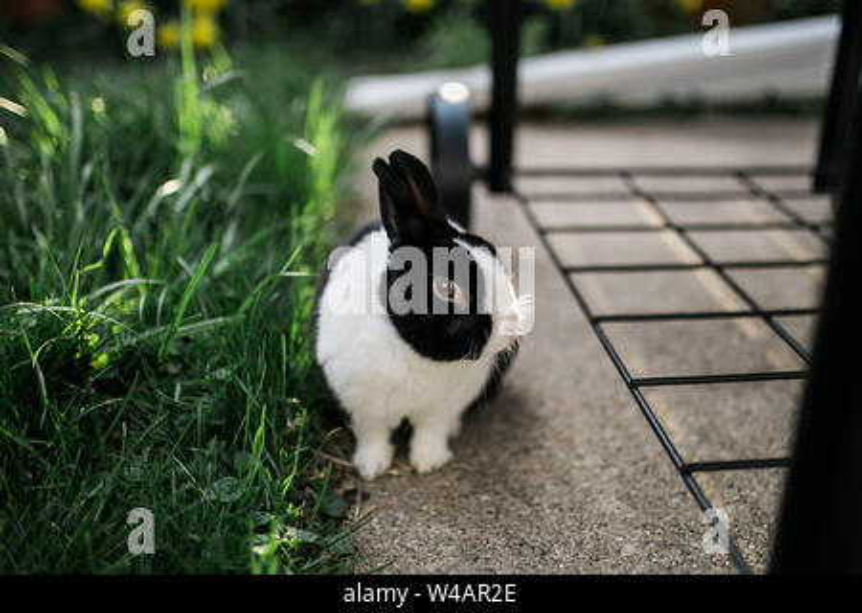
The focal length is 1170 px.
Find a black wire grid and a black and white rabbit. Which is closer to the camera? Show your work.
Black wire grid: at (702, 263), depth ≈ 118.2 cm
Black and white rabbit: at (410, 340), depth ≈ 87.0 cm
Compare the depths: 87.0 < 118.2
Closer to the camera: black and white rabbit
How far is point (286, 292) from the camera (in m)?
1.073
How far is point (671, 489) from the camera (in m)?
0.969
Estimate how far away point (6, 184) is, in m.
1.143
